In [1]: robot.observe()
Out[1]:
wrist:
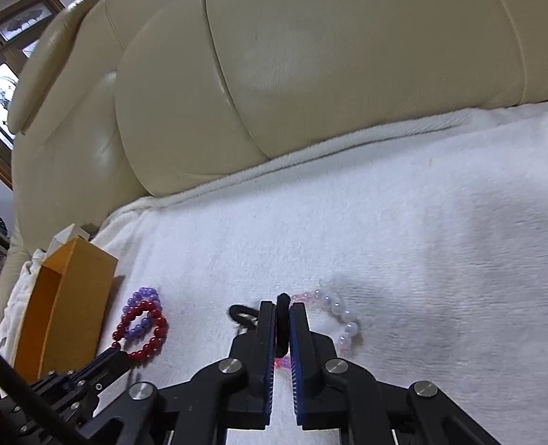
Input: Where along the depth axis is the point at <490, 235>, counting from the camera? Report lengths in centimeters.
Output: It's 13.2 centimetres away.
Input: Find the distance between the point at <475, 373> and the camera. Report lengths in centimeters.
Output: 9.7 centimetres.
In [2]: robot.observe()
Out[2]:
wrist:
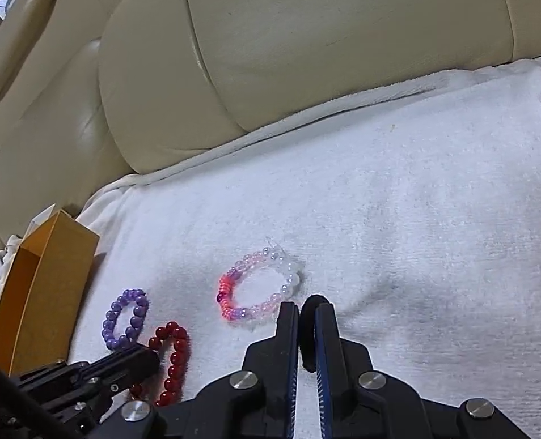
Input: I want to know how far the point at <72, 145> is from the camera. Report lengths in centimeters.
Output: 51.6 centimetres or so.
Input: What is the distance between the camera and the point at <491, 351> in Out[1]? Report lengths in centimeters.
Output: Its depth is about 9.9 centimetres.
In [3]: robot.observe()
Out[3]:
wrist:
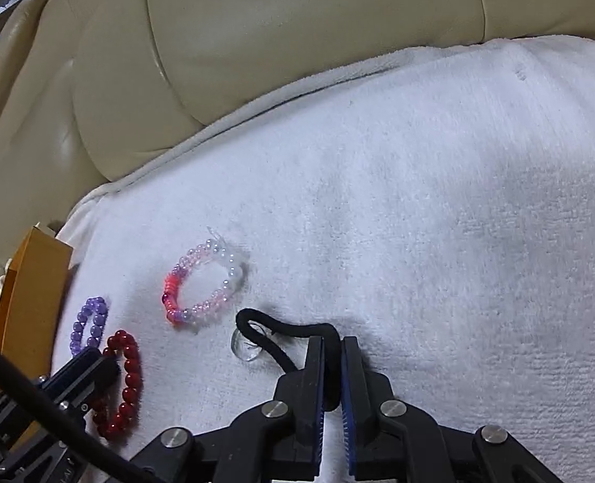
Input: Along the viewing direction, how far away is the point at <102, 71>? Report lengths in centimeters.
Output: Its depth is about 30.5 centimetres.
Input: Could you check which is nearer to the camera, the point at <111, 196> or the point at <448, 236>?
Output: It looks like the point at <448, 236> is nearer.
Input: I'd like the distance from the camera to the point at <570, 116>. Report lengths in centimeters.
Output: 11.5 centimetres from the camera.
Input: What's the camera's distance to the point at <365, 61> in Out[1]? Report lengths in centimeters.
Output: I'd estimate 20.5 centimetres.
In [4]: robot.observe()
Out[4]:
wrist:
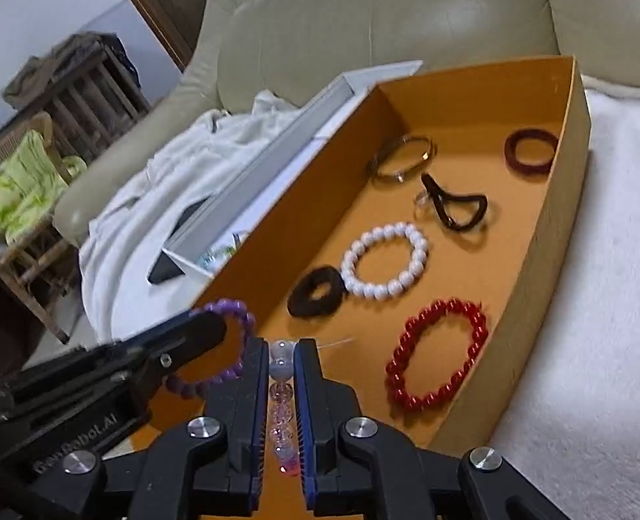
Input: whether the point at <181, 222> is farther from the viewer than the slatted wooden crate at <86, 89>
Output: nope
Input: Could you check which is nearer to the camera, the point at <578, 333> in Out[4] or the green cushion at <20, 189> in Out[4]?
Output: The nearer one is the point at <578, 333> in Out[4].
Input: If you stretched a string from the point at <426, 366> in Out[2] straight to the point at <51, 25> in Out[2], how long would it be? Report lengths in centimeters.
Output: They're about 82.3 centimetres apart.
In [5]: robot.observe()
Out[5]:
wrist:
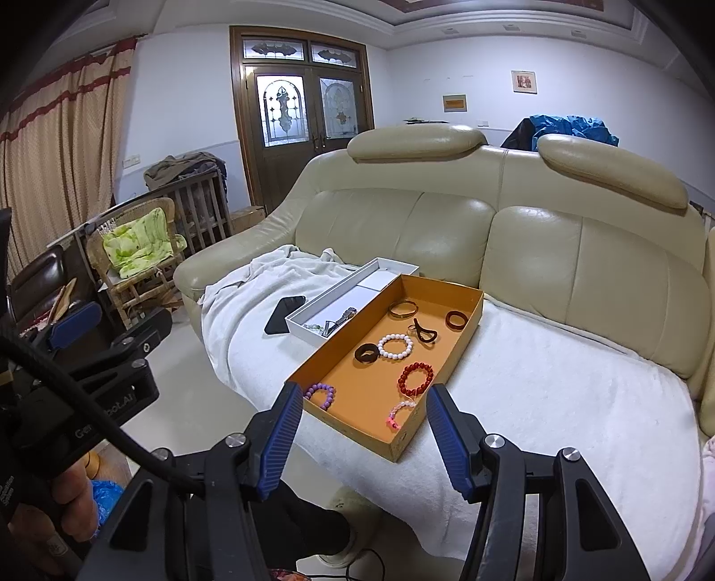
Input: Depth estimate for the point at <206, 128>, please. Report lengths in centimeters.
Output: 194.9 centimetres, roughly.
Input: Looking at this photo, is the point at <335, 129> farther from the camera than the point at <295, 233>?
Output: yep
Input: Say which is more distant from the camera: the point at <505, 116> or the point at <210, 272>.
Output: The point at <505, 116> is further.
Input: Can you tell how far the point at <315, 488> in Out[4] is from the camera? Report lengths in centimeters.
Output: Looks like 7.0 centimetres.
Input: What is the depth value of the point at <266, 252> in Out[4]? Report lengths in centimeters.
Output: 30.5 centimetres or so.
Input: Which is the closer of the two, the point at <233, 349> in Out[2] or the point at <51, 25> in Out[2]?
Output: Closer: the point at <233, 349> in Out[2]
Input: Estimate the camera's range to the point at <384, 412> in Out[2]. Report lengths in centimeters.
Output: It's roughly 6.4 centimetres from the lens.
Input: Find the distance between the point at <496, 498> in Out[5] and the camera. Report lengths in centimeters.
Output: Estimated at 5.9 centimetres.
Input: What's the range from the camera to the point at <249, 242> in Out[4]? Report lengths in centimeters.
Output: The camera is 29.4 centimetres from the point at <249, 242> in Out[4].
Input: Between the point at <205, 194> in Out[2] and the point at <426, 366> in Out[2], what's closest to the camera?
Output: The nearer one is the point at <426, 366> in Out[2].
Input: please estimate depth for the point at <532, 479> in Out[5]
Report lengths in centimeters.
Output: Around 6.8 centimetres.
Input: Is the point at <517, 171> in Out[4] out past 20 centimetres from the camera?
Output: yep
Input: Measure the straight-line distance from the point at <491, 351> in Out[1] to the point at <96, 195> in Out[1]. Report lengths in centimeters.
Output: Just about 56.0 centimetres.
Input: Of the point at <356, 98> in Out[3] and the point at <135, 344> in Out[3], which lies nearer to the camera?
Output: The point at <135, 344> in Out[3] is nearer the lens.
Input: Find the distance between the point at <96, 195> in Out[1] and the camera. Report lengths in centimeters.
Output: I'd say 44.6 centimetres.
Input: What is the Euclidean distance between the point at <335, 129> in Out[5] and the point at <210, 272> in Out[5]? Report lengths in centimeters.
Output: About 338.0 centimetres.
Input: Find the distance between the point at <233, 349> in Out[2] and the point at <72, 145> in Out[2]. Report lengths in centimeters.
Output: The distance is about 49.3 centimetres.
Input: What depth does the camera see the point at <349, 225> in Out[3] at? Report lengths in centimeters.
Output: I'd say 15.0 centimetres.
